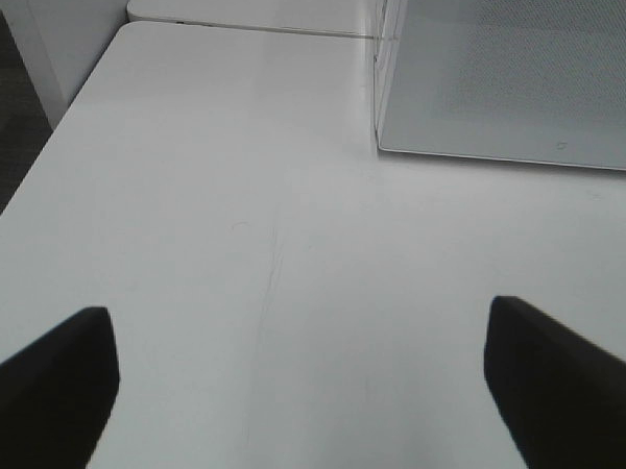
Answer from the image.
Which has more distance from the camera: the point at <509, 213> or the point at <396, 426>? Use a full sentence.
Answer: In terms of distance to the camera, between the point at <396, 426> and the point at <509, 213> the larger belongs to the point at <509, 213>.
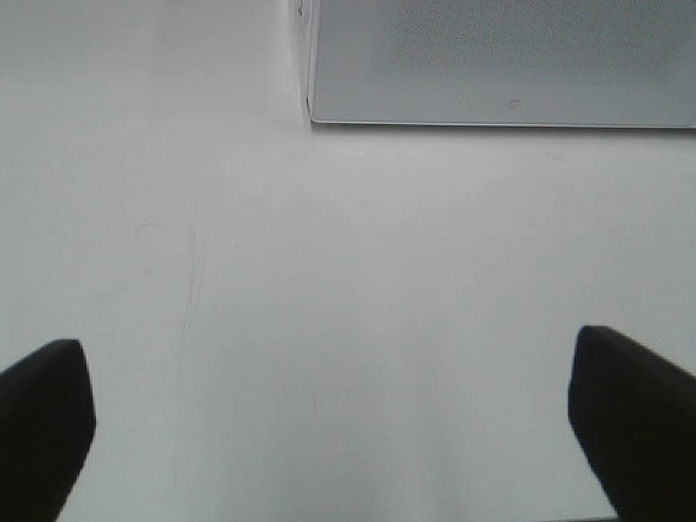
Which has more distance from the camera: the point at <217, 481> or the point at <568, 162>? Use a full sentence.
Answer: In terms of distance to the camera, between the point at <568, 162> and the point at <217, 481> the larger belongs to the point at <568, 162>.
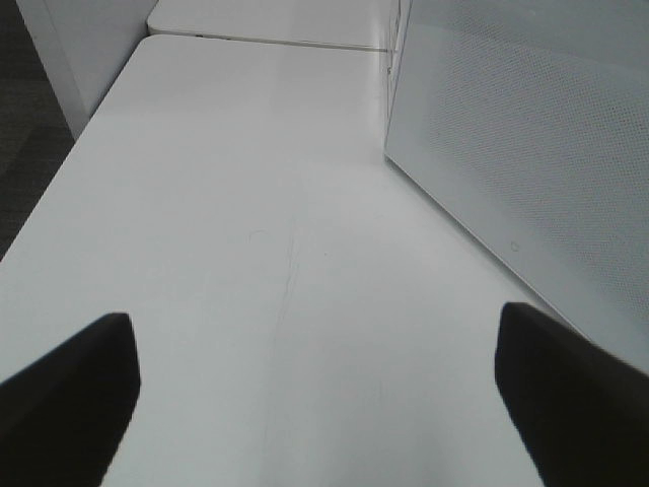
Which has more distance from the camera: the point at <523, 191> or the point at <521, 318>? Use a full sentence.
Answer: In terms of distance to the camera, between the point at <521, 318> and the point at <523, 191> the larger belongs to the point at <523, 191>.
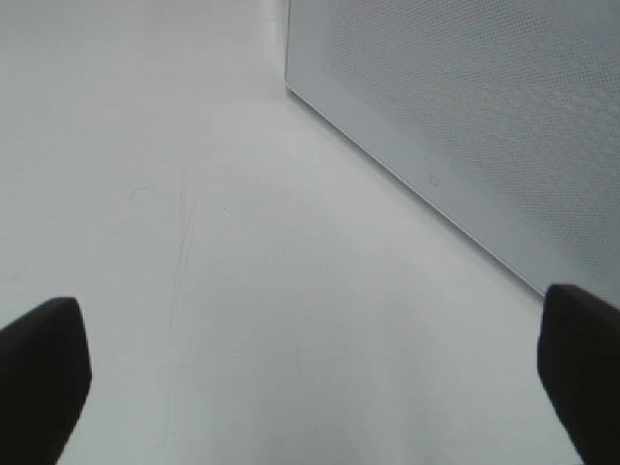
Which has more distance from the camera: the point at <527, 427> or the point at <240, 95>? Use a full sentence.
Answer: In terms of distance to the camera, between the point at <240, 95> and the point at <527, 427> the larger belongs to the point at <240, 95>.
